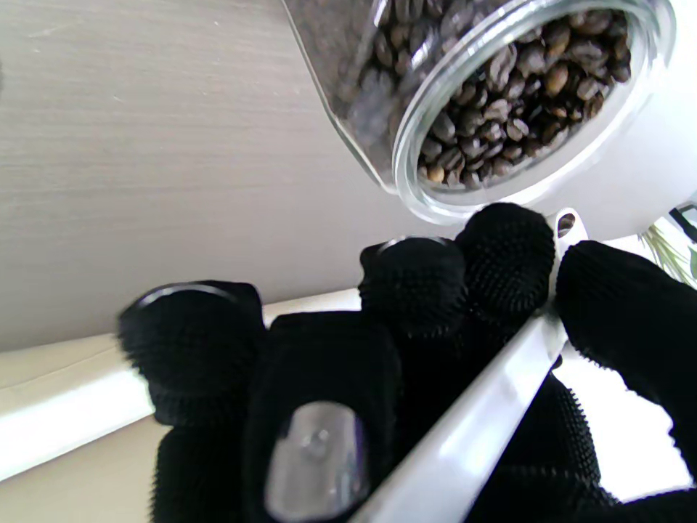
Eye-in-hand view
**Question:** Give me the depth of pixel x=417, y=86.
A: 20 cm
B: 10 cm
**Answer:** B

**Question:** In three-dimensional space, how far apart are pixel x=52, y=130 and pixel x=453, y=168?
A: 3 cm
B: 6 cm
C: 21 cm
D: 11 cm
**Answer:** C

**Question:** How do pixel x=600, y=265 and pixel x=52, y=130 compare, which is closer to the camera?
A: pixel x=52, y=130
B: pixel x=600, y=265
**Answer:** B

